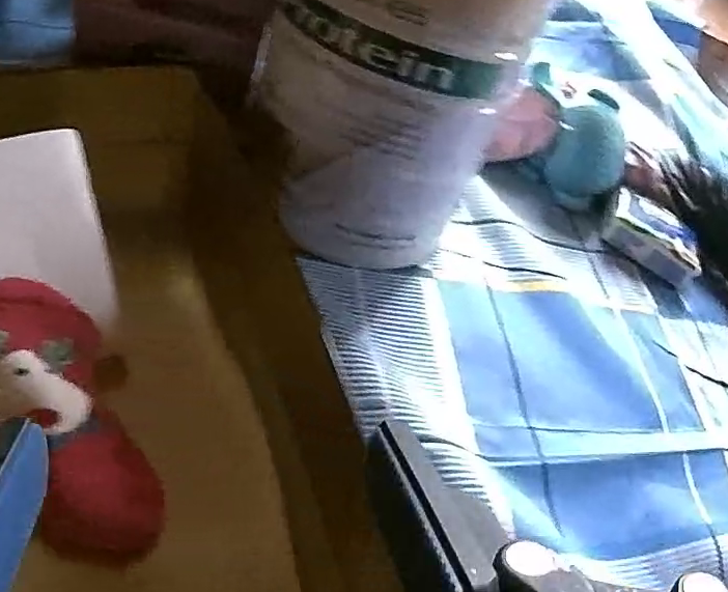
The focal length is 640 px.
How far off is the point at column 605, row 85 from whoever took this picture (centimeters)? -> about 60.7 centimeters
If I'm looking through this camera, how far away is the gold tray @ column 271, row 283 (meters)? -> about 0.245 meters
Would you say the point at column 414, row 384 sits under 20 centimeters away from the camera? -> no
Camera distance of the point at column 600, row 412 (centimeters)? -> about 30.7 centimeters
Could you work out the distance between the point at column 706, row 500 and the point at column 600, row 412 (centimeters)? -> about 7.9 centimeters
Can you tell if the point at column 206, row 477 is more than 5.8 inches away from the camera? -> yes
